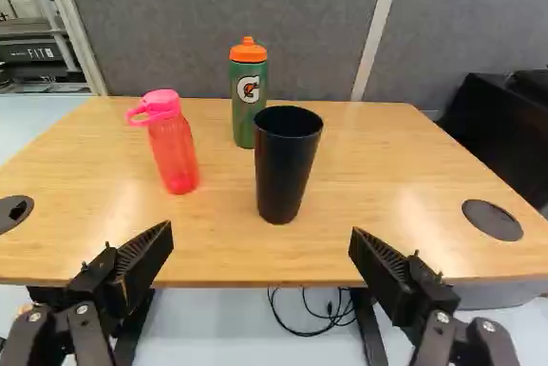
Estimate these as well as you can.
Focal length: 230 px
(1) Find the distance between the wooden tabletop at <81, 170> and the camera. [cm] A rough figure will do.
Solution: 46 centimeters
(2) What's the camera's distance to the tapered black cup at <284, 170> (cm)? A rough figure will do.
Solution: 29 centimeters
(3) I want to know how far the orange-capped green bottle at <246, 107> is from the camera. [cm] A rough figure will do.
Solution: 47 centimeters
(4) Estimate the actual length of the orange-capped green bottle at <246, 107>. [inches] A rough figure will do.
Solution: 9 inches
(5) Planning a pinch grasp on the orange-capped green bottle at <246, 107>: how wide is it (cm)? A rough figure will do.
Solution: 7 centimeters
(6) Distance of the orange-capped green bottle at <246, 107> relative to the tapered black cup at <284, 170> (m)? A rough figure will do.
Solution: 0.23 meters
